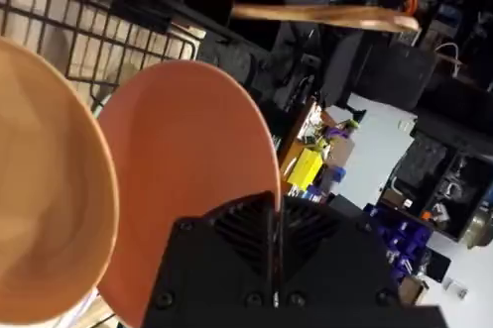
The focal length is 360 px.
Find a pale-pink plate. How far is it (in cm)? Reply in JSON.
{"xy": [197, 169], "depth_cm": 21.9}
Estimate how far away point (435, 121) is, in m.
4.28
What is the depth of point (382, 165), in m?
4.58
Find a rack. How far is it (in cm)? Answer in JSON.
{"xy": [98, 40], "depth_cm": 34.2}
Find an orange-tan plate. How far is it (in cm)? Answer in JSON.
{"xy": [18, 188], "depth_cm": 23.7}
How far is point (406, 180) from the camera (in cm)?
459.8
